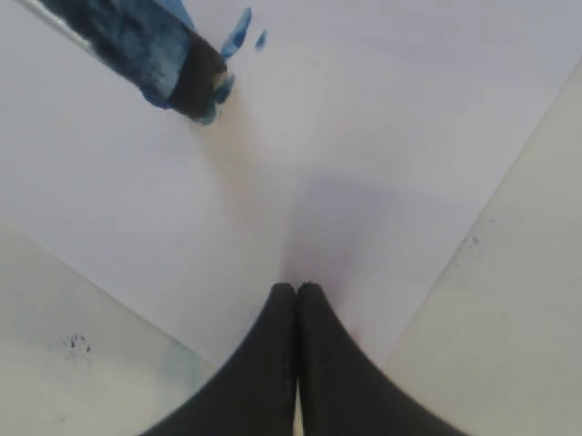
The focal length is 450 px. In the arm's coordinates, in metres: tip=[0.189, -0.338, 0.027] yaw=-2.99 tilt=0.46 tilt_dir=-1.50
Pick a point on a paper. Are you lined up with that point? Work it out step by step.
Paper: pixel (360, 144)
Where the gripper would land: (293, 311)
Error right in the image ≈ 0.021 m
Error up in the image ≈ 0.049 m
Image right, in the arm's axes = (cos(yaw), sin(yaw)) = (cos(-2.99), sin(-2.99)) = (-0.989, -0.151)
Image up, in the arm's axes = (-sin(yaw), cos(yaw)) = (0.151, -0.989)
Move = error right × image right + error up × image up = 0.021 × (-0.989, -0.151) + 0.049 × (0.151, -0.989) = (-0.013, -0.052) m
New position = tip + move = (0.189, -0.338) + (-0.013, -0.052) = (0.176, -0.390) m
Distance to move = √((-0.013)² + (-0.052)²) = 0.054 m
Lined up (within 0.02 m)? 0.054 ≥ 0.02, so no
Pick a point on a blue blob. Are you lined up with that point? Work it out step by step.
Blue blob: pixel (261, 41)
Where the gripper would land: (293, 311)
Error right in the image ≈ -0.010 m
Error up in the image ≈ 0.081 m
Image right, in the arm's axes = (cos(yaw), sin(yaw)) = (cos(-2.99), sin(-2.99)) = (-0.989, -0.151)
Image up, in the arm's axes = (-sin(yaw), cos(yaw)) = (0.151, -0.989)
Move = error right × image right + error up × image up = -0.010 × (-0.989, -0.151) + 0.081 × (0.151, -0.989) = (0.022, -0.079) m
New position = tip + move = (0.189, -0.338) + (0.022, -0.079) = (0.211, -0.417) m
Distance to move = √(0.022² + (-0.079)²) = 0.082 m
Lined up (within 0.02 m)? 0.082 ≥ 0.02, so no
